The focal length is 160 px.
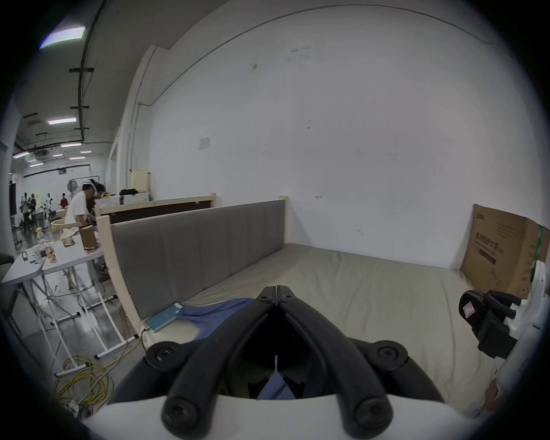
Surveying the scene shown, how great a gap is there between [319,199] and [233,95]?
1467mm

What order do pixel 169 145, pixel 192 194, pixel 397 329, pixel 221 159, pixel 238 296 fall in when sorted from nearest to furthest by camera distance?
1. pixel 397 329
2. pixel 238 296
3. pixel 221 159
4. pixel 192 194
5. pixel 169 145

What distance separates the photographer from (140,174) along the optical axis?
264.0cm

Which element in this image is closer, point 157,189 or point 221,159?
point 221,159

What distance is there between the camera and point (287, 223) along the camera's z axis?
1345 millimetres

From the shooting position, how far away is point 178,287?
0.531 metres

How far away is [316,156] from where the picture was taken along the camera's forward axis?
113.6cm

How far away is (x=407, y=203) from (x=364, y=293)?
0.702m

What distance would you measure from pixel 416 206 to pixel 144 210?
81.64 inches

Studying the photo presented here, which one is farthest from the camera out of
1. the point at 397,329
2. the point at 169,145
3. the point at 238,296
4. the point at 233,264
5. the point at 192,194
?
the point at 169,145

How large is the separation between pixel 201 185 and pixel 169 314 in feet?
5.560

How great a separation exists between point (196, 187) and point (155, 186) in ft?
5.329

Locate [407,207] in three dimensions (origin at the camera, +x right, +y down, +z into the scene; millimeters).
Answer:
(896, -91, 864)

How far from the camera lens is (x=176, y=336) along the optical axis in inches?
14.43

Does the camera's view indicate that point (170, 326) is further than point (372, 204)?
No

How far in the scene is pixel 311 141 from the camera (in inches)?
44.45

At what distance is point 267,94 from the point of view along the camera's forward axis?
1.227 metres

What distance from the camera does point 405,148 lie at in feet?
2.627

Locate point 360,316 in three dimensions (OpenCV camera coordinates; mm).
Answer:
(318, 357, 490)

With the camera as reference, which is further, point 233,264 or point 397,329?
point 233,264

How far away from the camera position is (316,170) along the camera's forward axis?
3.785ft

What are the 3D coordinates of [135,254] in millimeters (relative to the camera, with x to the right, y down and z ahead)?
(-439, 106, 384)

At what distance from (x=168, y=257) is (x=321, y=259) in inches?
33.89
